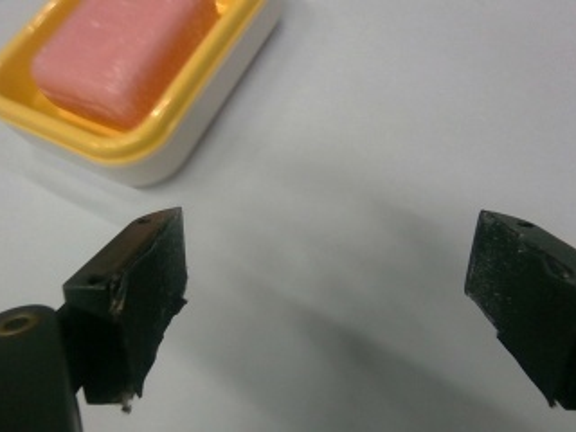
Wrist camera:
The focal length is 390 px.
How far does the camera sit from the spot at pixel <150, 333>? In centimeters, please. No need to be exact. Approx. 8 centimeters
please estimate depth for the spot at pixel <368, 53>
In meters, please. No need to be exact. Approx. 0.20 meters
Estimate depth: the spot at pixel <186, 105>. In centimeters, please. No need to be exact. Approx. 16 centimeters
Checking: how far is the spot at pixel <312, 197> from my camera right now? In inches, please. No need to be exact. Approx. 7 inches
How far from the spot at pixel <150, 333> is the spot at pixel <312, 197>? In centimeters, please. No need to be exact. Approx. 10 centimeters
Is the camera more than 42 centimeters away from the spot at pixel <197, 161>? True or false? False
